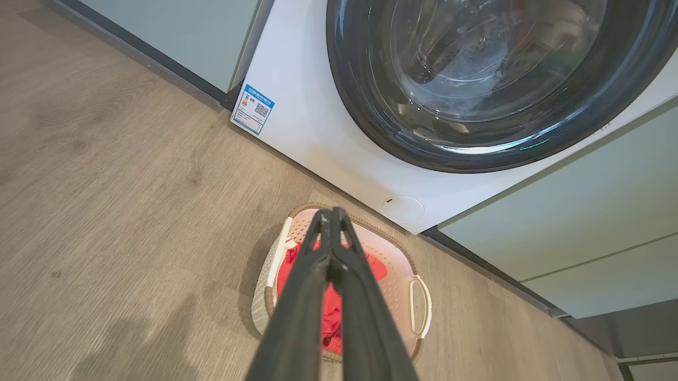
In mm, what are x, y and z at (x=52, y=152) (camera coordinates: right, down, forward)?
(-486, -52, 415)

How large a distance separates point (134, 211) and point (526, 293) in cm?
122.9

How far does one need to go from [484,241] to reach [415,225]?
212 millimetres

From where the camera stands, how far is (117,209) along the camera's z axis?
42.6cm

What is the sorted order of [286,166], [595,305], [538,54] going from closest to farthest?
1. [538,54]
2. [286,166]
3. [595,305]

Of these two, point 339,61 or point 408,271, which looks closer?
point 339,61

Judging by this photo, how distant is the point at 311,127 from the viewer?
0.570 meters

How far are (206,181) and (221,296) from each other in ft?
0.761

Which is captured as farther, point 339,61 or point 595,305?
point 595,305

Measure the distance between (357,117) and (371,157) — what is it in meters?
0.130

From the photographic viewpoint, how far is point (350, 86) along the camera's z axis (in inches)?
17.72

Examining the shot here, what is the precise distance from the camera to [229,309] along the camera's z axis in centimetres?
43.6

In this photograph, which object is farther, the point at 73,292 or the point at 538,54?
the point at 538,54

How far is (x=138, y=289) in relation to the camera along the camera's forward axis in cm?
38.5

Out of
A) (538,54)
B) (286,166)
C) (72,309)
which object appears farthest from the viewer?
(286,166)

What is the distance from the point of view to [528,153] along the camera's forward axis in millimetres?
455

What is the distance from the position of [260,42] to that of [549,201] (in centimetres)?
71.2

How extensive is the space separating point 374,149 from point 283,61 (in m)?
0.253

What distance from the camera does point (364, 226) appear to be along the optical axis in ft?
1.651

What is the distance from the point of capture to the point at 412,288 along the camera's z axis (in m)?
0.498

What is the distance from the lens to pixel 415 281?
49.9 cm

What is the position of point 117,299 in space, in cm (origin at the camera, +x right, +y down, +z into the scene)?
(-32.3, 17.1, 36.5)

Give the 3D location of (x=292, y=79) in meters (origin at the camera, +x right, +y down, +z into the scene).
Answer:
(-0.088, -0.200, 0.497)
